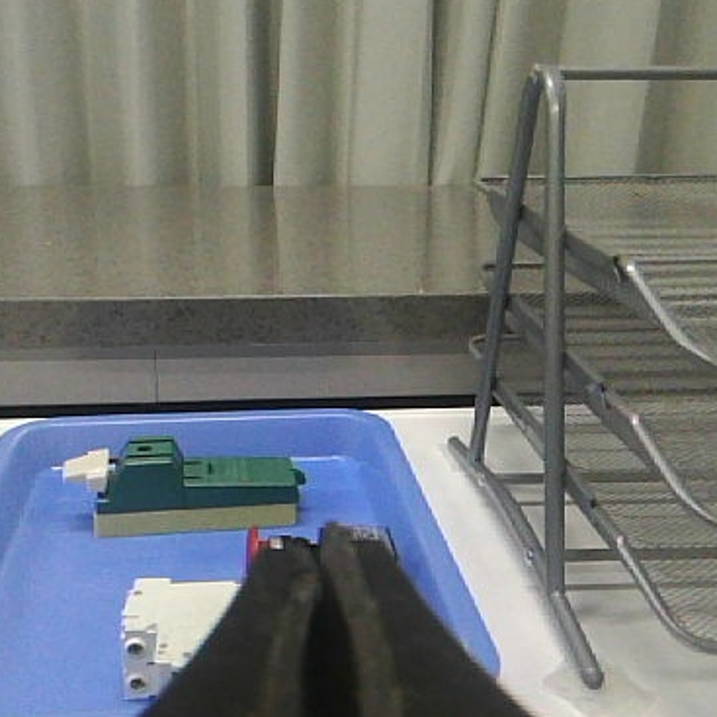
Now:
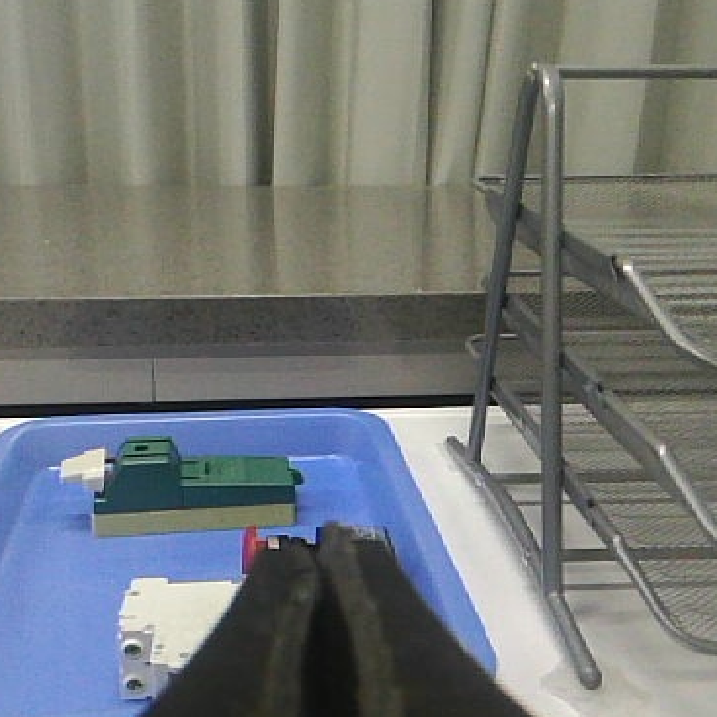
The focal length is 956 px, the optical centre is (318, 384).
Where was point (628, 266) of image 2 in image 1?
[630, 267]
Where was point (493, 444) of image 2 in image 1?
[495, 445]
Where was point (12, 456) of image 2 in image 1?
[15, 456]
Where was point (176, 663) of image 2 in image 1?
[180, 662]
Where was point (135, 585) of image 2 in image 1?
[138, 584]
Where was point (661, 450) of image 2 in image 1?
[663, 449]
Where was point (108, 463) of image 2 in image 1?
[111, 464]
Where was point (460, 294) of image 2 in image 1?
[462, 294]
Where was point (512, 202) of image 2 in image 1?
[515, 203]
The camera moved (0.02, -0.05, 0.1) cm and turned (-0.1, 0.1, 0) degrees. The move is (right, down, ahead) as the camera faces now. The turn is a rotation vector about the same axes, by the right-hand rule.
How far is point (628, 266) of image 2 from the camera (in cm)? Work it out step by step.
Same point in image 1: (630, 267)
Lens distortion: small
With the camera's turn undone = (630, 267) rotated by (0.1, -0.1, 0) degrees = (628, 265)
Shift in y = 265 - 266 = -1 px, too small to triangulate
Depth by eye ≈ 40.1 cm
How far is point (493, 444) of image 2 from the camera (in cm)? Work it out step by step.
Same point in image 1: (495, 445)
Lens distortion: small
With the camera's turn undone = (495, 445) rotated by (0.1, -0.1, 0) degrees = (493, 443)
Shift in y = 443 - 444 = -1 px, too small to triangulate
Depth by eye ≈ 68.0 cm
